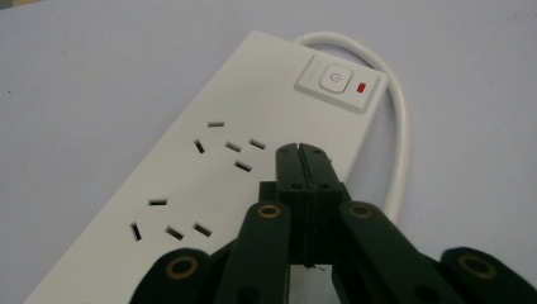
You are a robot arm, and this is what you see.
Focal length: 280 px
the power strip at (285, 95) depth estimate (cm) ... 14
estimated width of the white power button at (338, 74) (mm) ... 13
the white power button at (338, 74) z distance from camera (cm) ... 14
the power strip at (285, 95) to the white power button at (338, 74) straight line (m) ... 0.03
